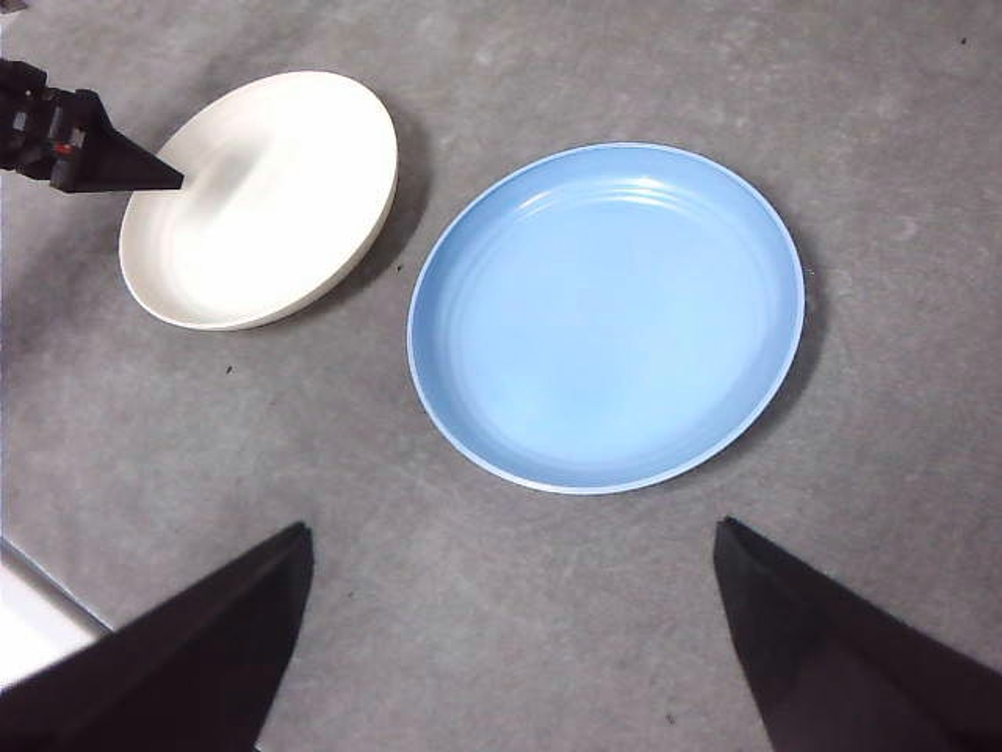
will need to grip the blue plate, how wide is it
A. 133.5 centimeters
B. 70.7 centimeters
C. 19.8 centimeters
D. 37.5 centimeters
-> C
